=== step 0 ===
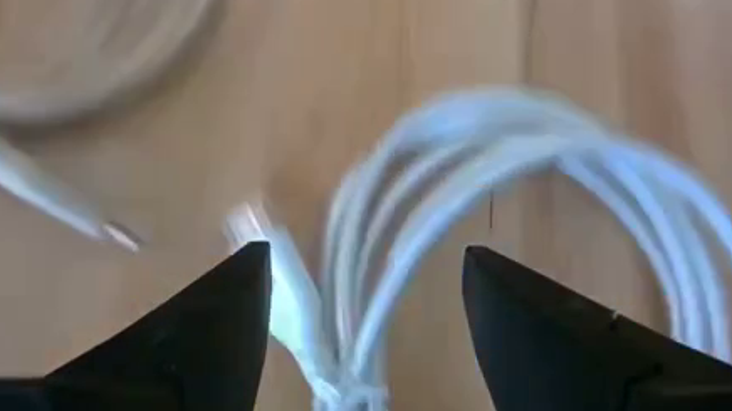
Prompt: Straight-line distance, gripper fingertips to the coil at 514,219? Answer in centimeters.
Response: 9.2

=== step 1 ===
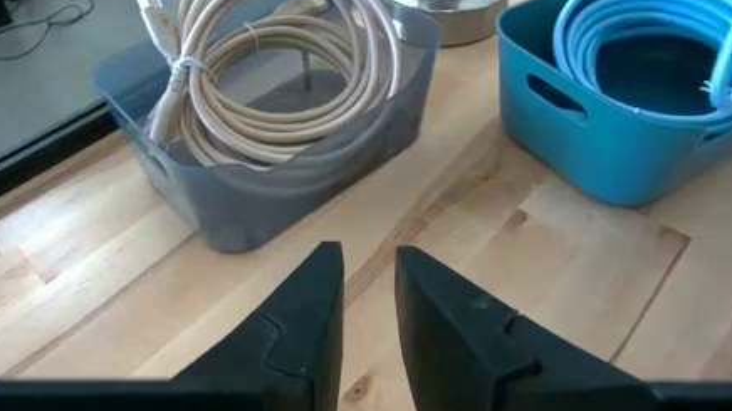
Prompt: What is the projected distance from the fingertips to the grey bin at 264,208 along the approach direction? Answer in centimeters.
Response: 19.0

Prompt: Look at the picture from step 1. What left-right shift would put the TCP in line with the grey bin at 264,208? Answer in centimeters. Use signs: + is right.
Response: -4.2

